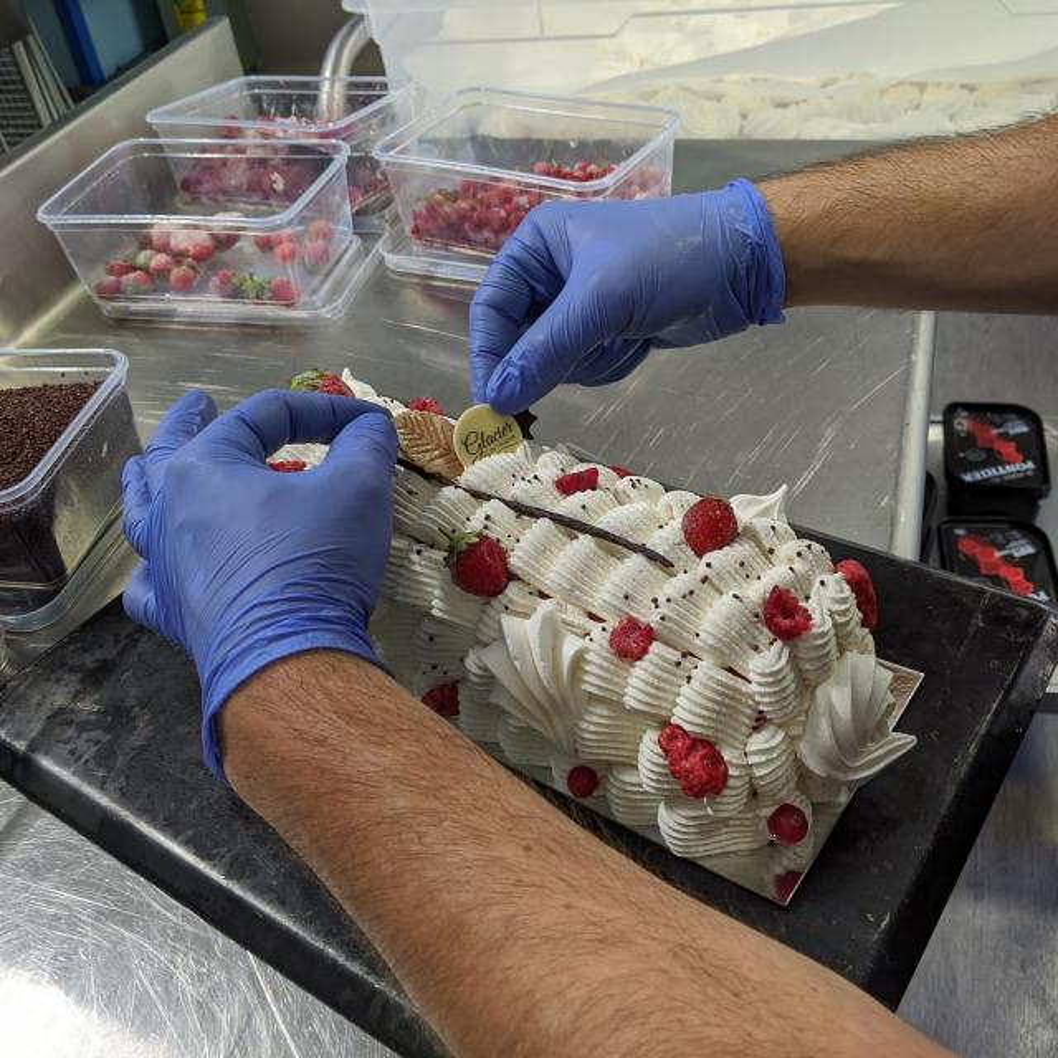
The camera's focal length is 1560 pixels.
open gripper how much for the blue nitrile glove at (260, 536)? Roughly 4.3 in.
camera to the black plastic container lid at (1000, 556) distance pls Roughly 37.6 in.
